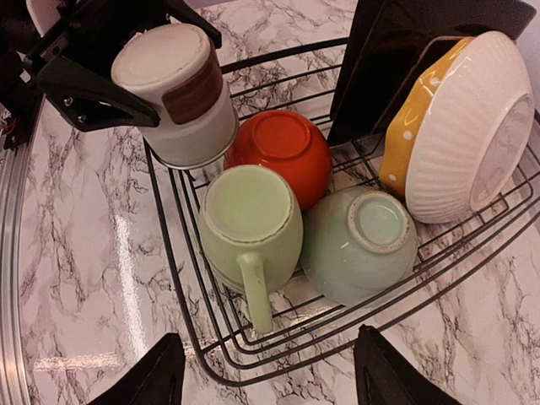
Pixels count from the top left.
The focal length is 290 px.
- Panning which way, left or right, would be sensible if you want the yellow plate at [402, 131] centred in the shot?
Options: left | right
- right
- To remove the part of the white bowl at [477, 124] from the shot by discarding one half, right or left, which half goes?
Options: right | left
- right
